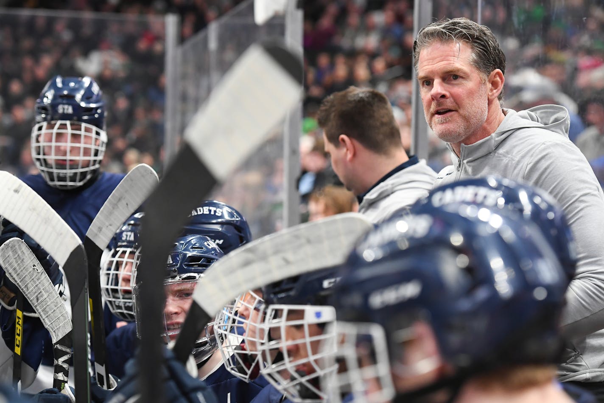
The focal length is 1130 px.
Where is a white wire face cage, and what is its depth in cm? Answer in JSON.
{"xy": [297, 349], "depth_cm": 192.5}
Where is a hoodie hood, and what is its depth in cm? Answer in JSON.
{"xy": [515, 122], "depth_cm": 241.5}
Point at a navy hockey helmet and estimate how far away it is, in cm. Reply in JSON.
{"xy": [510, 204], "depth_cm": 168.6}
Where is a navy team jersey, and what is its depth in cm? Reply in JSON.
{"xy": [76, 198], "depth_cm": 323.6}
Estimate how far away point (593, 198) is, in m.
2.205
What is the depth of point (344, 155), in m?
3.033
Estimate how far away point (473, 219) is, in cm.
161.6
